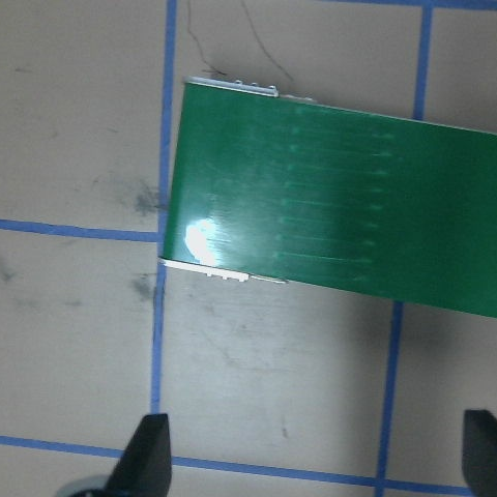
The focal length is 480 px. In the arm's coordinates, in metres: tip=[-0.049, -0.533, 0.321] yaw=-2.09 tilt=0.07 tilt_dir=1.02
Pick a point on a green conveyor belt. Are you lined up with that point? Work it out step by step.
Green conveyor belt: pixel (411, 211)
Spot straight below the gripper: (311, 287)
Offset right in the image ≈ 0.083 m
Offset up in the image ≈ 0.064 m
Image right, in the arm's axes = (cos(yaw), sin(yaw)) = (cos(-2.09), sin(-2.09)) = (-0.496, -0.868)
Image up, in the arm's axes = (-sin(yaw), cos(yaw)) = (0.868, -0.496)
Move = offset right × image right + offset up × image up = 0.083 × (-0.496, -0.868) + 0.064 × (0.868, -0.496) = (0.014, -0.104) m
Goal = tip + move = (-0.049, -0.533) + (0.014, -0.104) = (-0.035, -0.637) m
Length of the move = √(0.014² + (-0.104)²) = 0.105 m
Lined up (within 0.02 m)? 0.105 ≥ 0.02, so no
